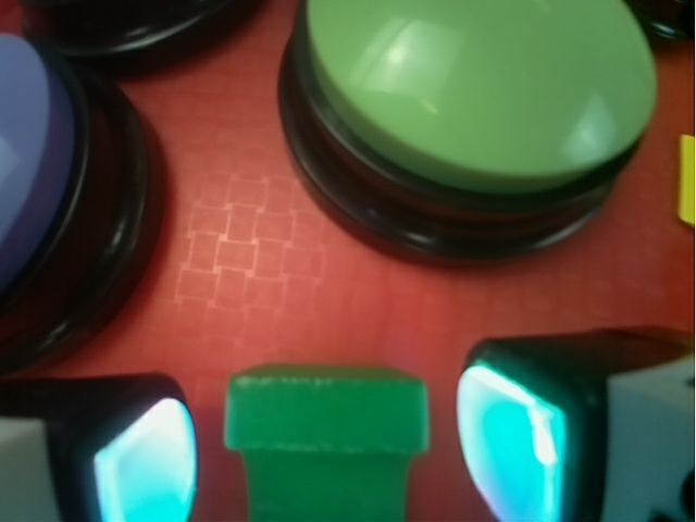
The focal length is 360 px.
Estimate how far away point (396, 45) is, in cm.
5.8
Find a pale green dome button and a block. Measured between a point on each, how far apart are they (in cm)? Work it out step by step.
Pale green dome button: pixel (473, 91), depth ≈ 5.7 cm
Block: pixel (327, 436), depth ≈ 5.0 cm
Gap in the image plane ≈ 5.8 cm
Depth gap = 5.7 - 5.0 = 0.7 cm
Straight-line distance = √(gap in the image plane² + depth gap²) = √(5.8² + 0.7²) = 5.8 cm
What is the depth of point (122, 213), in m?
0.07
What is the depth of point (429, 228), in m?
0.07
